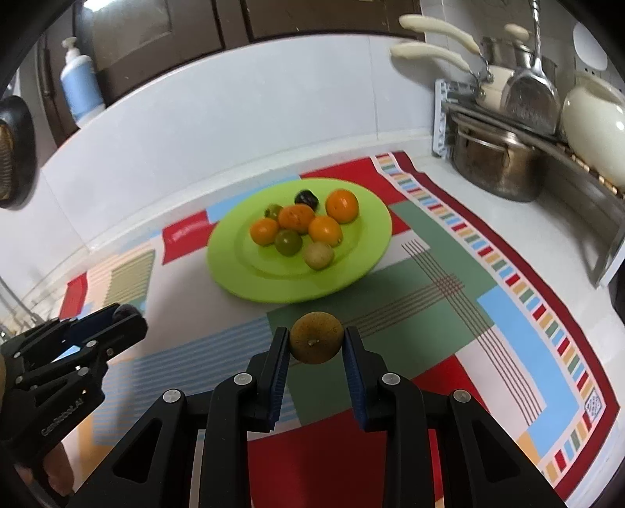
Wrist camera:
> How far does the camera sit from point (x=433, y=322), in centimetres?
approximately 18.8 cm
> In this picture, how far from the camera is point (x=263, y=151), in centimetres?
approximately 33.7 cm
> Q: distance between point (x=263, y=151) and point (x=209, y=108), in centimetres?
approximately 11.1 cm
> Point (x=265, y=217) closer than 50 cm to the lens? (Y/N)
Y
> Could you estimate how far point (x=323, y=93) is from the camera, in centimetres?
approximately 29.7 cm
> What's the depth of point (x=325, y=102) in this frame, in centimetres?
approximately 30.9 cm
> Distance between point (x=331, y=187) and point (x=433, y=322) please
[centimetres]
approximately 22.8 cm
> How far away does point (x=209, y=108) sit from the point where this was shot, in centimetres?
approximately 26.0 cm
